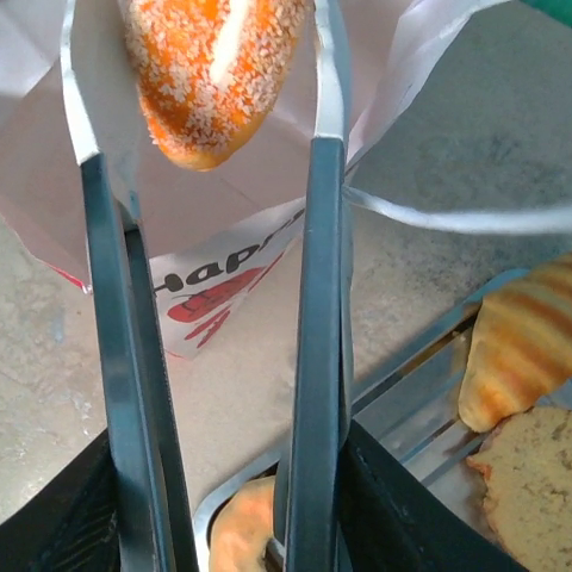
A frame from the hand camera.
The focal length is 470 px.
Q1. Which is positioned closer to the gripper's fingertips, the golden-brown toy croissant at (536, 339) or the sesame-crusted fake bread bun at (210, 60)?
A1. sesame-crusted fake bread bun

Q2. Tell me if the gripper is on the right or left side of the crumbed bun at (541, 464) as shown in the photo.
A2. left

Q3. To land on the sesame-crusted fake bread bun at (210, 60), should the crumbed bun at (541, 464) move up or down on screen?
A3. up

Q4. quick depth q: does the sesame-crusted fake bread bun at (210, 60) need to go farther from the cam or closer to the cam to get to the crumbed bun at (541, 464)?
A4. farther

